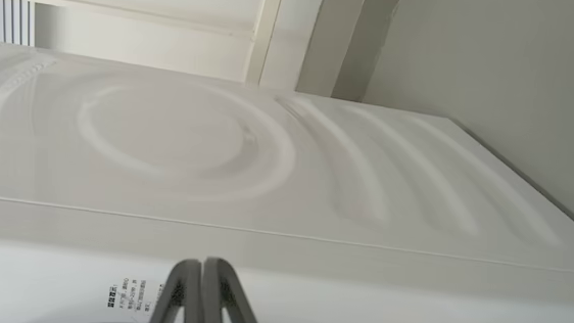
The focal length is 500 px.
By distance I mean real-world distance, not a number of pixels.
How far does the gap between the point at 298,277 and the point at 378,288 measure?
0.198 feet

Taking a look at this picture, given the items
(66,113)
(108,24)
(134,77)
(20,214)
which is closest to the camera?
(20,214)

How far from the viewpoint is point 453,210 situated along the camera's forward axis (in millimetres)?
484

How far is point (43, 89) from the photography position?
1.590 feet

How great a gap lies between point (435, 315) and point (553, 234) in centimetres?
16.3

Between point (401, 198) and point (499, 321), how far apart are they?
0.124 meters

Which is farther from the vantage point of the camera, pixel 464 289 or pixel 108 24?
pixel 108 24

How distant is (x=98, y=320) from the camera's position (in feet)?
1.172

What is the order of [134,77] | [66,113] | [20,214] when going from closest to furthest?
[20,214] < [66,113] < [134,77]

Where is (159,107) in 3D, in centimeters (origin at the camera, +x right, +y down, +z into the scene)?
(-13.2, -5.6, 51.1)

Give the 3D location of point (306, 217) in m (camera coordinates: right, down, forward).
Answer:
(0.014, 0.045, 0.409)

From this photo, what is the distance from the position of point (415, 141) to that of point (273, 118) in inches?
6.44

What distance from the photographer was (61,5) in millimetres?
1017

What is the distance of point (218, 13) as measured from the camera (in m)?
1.118

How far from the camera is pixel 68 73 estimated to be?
0.531m

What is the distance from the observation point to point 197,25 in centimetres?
110.6

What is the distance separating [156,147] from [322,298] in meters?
0.193

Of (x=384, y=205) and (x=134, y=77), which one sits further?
(x=134, y=77)

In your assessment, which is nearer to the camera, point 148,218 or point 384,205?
point 148,218

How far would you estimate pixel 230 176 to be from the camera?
0.431 m

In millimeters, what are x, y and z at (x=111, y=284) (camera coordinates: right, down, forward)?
(-125, 88, 340)

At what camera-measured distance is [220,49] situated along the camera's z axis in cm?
114.7

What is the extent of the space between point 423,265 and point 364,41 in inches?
31.94
